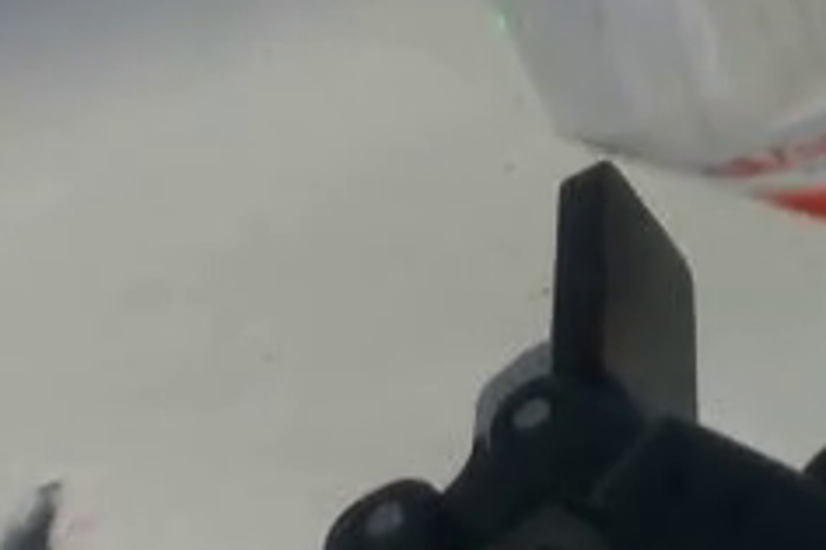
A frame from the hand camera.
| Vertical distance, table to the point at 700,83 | 2.5 in |
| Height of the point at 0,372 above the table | 0.0 in |
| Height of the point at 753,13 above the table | 2.4 in |
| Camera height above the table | 6.0 in |
